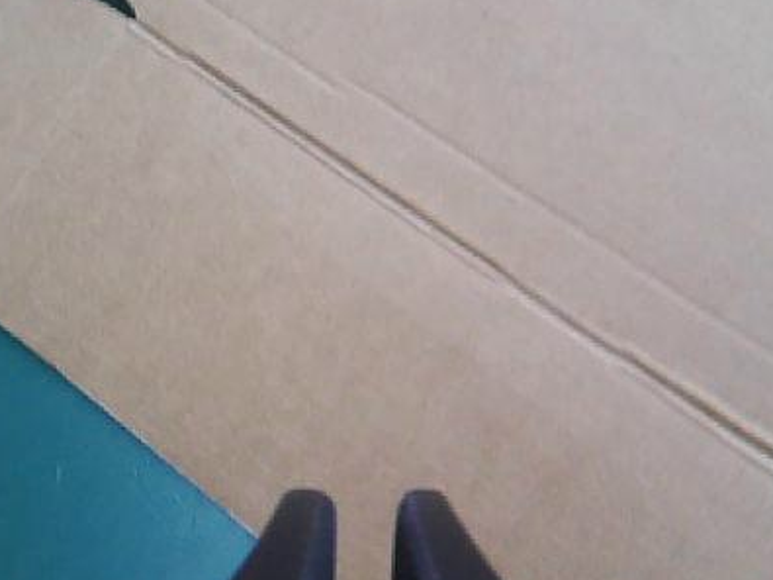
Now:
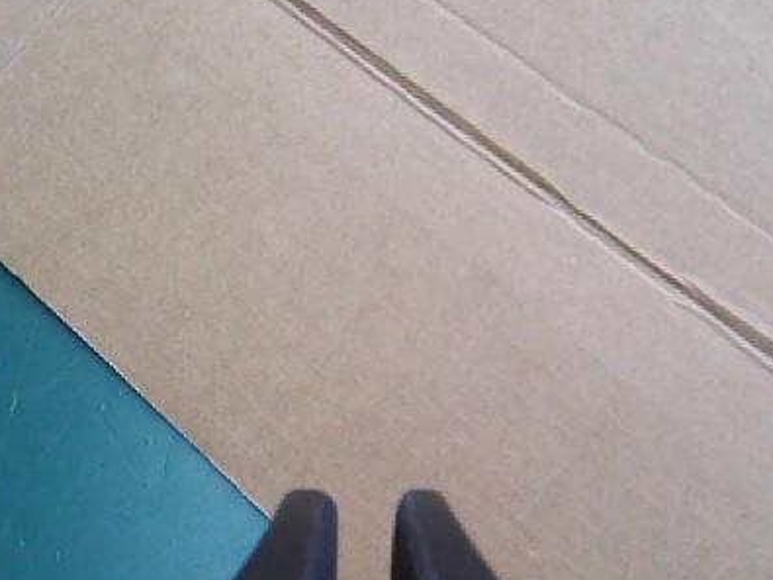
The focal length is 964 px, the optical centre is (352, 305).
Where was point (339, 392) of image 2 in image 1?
[338, 452]
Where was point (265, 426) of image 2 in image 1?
[277, 487]
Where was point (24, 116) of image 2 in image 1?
[42, 215]
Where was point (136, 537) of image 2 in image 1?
out of view
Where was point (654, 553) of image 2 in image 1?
[614, 577]
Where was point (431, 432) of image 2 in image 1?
[419, 482]
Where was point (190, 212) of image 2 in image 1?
[197, 295]
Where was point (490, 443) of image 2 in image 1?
[470, 489]
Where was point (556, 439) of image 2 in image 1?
[528, 482]
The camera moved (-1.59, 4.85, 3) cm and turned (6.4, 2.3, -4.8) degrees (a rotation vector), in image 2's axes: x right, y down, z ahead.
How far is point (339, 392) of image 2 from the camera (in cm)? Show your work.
Same point in image 1: (338, 452)
Lens distortion: small
Corrected for the turn = (338, 452) rotated by (-6.4, -2.3, 4.8) degrees = (281, 561)
Parallax in y = 561 - 392 = 169 px
Pixels from centre = 561 - 305 = 256 px
Depth = (focal length * move down - pixels from centre * move ahead) / parallax = (964 * 4.85 - 256 * 3) / 169 = (4675.4 - 768) / 169 = 3907.4 / 169 = 23.1 cm
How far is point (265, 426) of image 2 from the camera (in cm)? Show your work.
Same point in image 1: (277, 487)
Lens distortion: small
Corrected for the turn = (277, 487) rotated by (-6.4, -2.3, 4.8) degrees = (215, 593)
Parallax in y = 593 - 426 = 167 px
Pixels from centre = 593 - 305 = 288 px
Depth = (focal length * move down - pixels from centre * move ahead) / parallax = (964 * 4.85 - 288 * 3) / 167 = (4675.4 - 864) / 167 = 3811.4 / 167 = 22.8 cm
